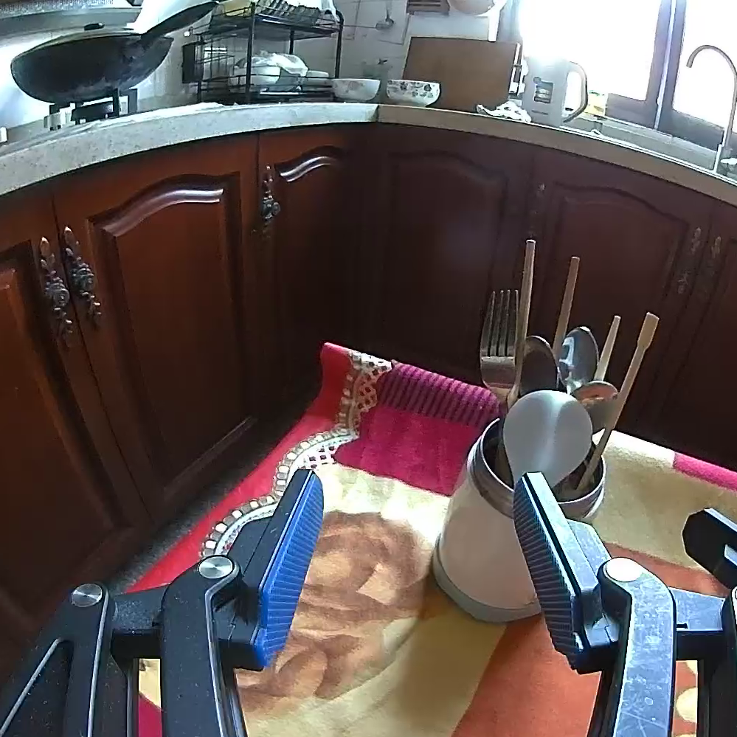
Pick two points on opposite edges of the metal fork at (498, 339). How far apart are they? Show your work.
Physical span ≈ 6.7 cm
Endpoints: (497, 397), (500, 290)
Span in pixels = √((500 − 497)² + (397 − 290)²) = 107 px
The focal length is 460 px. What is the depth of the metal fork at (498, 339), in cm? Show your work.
Distance from the camera = focal length × physical span / span in pixels = 460 × 6.7 / 107 = 28.8 cm
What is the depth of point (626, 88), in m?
1.203
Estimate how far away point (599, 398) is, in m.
0.263
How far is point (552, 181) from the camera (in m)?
0.897
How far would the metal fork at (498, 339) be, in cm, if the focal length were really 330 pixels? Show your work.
Distance from the camera = focal length × physical span / span in pixels = 330 × 6.7 / 107 = 20.7 cm
